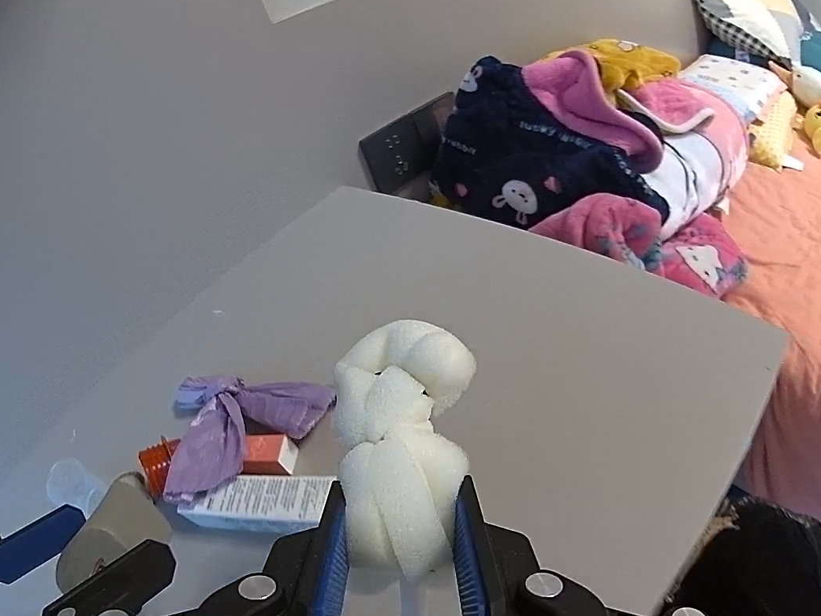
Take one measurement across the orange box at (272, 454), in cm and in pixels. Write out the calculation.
True span ≈ 3.4 cm
Endpoints: (244, 453), (297, 455)
Apparent span = √((297 - 244)² + (455 - 453)²) = 53 px
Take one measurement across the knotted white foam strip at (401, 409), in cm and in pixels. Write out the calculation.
True span ≈ 6.8 cm
Endpoints: (391, 566), (408, 320)
Apparent span = √((408 - 391)² + (566 - 320)²) = 247 px
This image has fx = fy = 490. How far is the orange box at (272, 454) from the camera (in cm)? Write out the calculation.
Depth = focal length · true span / apparent span = 490 · 3.4 / 53 = 31.4 cm
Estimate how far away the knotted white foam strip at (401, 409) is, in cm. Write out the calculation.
Depth = focal length · true span / apparent span = 490 · 6.8 / 247 = 13.5 cm
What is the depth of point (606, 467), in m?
0.24
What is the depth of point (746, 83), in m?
0.89
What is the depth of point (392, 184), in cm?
60.1
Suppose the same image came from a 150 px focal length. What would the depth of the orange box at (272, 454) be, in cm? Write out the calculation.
Depth = focal length · true span / apparent span = 150 · 3.4 / 53 = 9.6 cm
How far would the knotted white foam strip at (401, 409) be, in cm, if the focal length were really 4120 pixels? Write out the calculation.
Depth = focal length · true span / apparent span = 4120 · 6.8 / 247 = 113.4 cm
